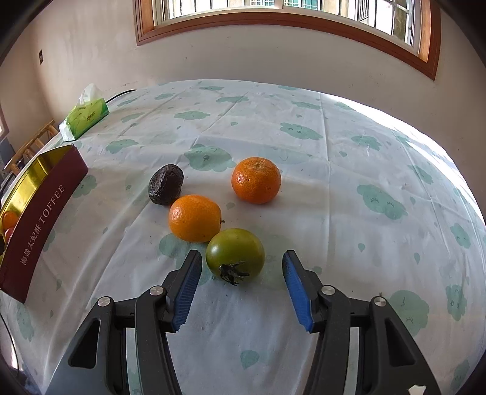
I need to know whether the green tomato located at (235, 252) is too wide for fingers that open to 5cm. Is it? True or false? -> false
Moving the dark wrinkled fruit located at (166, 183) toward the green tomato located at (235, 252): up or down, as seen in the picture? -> down
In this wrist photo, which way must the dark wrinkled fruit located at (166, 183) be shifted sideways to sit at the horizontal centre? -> right
